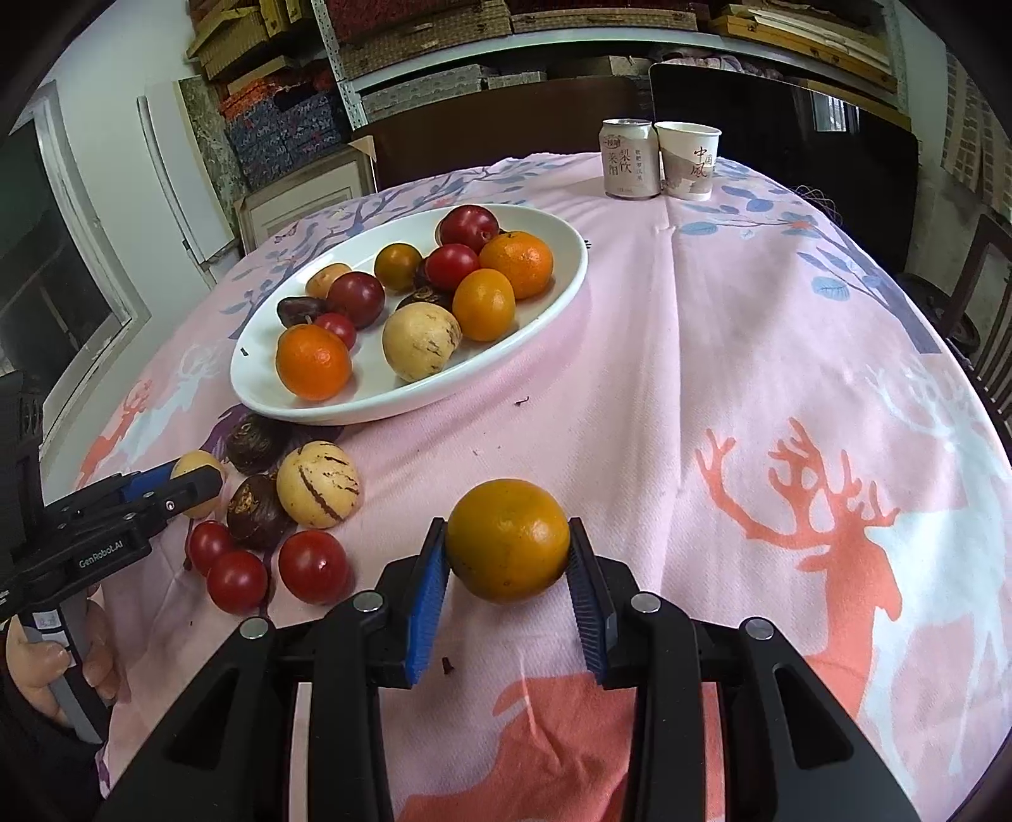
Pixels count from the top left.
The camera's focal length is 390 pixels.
The distance from the paper cup at pixel (688, 162) to the can at pixel (627, 159) is 6.6 cm.
The breadth of the greenish orange at pixel (508, 539) is about 3.5 cm.
The estimated distance from the white oval plate at pixel (380, 413) to the yellow fruit at pixel (197, 470) is 11.9 cm.
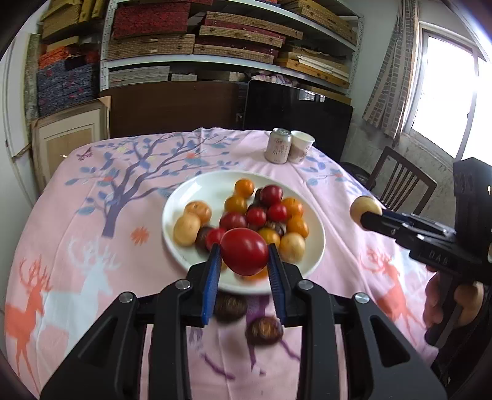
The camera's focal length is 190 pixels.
The breadth of the red tomato at pixel (245, 255) is about 2.9 cm.
